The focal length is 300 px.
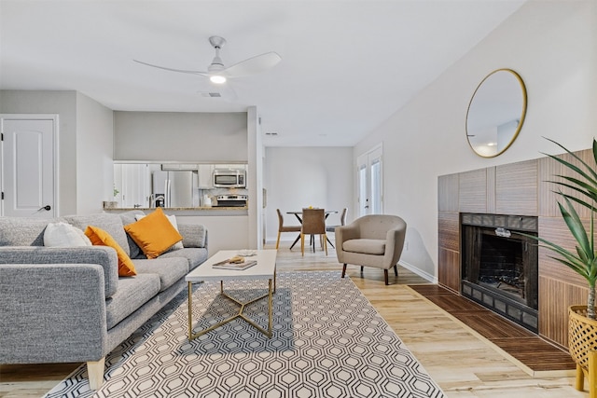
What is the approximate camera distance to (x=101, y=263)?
1.65 meters

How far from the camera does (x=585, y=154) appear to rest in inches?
69.5

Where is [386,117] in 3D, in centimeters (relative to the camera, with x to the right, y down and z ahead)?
(155, -143, 523)

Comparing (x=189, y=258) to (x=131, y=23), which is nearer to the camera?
(x=131, y=23)

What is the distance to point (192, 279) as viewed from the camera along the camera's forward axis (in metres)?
2.01

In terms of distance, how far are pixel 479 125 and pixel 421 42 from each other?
93cm

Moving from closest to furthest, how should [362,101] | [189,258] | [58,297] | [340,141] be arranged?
[58,297] < [189,258] < [362,101] < [340,141]

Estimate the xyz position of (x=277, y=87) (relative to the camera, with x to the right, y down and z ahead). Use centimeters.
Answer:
(-27, -143, 379)

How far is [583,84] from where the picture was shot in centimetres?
180

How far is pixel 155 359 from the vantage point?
6.04 feet

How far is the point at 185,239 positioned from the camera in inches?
137

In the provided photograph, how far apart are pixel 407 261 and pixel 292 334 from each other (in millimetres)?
2811

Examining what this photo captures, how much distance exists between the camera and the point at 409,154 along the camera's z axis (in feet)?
14.1

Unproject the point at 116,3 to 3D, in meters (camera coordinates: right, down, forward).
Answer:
(-1.35, -1.45, 2.20)

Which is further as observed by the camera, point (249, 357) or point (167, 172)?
point (167, 172)

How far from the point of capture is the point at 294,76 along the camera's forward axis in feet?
11.4

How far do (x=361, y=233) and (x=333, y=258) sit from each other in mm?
1119

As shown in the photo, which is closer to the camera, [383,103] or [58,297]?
[58,297]

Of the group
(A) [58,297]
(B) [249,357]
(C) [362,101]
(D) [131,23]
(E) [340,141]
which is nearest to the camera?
(A) [58,297]

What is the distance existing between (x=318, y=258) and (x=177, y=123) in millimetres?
3300

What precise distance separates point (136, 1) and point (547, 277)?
3.48 m

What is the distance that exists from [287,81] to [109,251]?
275 cm

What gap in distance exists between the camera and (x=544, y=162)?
2025 mm
